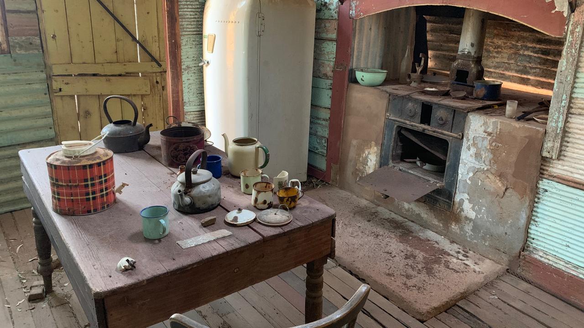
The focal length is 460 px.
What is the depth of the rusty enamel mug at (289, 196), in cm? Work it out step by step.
Edges: (276, 195), (303, 195)
Actual size: about 12.0 cm
Size in the image = 303 - 276 = 27 px
Depth = focal length * actual size / size in the image = 460 * 12.0 / 27 = 204.4 cm
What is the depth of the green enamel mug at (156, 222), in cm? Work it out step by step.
Edges: (154, 205), (154, 239)
Actual size: about 13.5 cm
Size in the image = 239 - 205 = 34 px
Depth = focal length * actual size / size in the image = 460 * 13.5 / 34 = 182.6 cm
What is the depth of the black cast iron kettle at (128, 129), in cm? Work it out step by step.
Edges: (119, 95), (119, 153)
Actual size: about 34.2 cm
Size in the image = 153 - 95 = 58 px
Depth = focal length * actual size / size in the image = 460 * 34.2 / 58 = 271.2 cm
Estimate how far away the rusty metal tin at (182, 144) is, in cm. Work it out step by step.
Edges: (161, 147), (204, 147)
Actual size: about 23.8 cm
Size in the image = 204 - 161 = 43 px
Depth = focal length * actual size / size in the image = 460 * 23.8 / 43 = 254.6 cm
